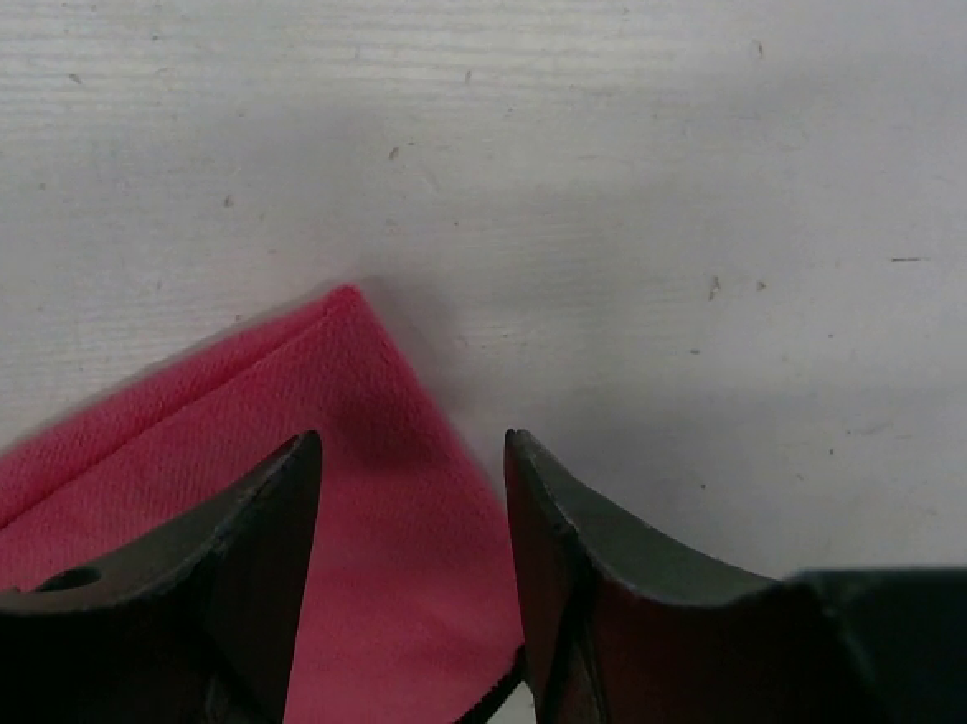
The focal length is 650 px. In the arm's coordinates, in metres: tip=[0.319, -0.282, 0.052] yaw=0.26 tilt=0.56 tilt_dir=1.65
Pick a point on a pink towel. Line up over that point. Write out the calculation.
Pink towel: at (411, 634)
Going straight down, the gripper lands at: (405, 387)
Gap right in the picture ≈ 0.001 m
Gap up in the picture ≈ -0.083 m
Picture right, in the arm's axes = (cos(yaw), sin(yaw)) = (cos(0.26), sin(0.26)) = (0.966, 0.257)
Picture up, in the arm's axes = (-sin(yaw), cos(yaw)) = (-0.257, 0.966)
Move = gap right × picture right + gap up × picture up = 0.001 × (0.966, 0.257) + (-0.083) × (-0.257, 0.966) = (0.022, -0.080) m
Target = tip + move = (0.319, -0.282) + (0.022, -0.080) = (0.341, -0.362) m
Length of the move = √(0.022² + (-0.080)²) = 0.083 m
Lined up already (within 0.02 m)? 0.083 ≥ 0.02, so no
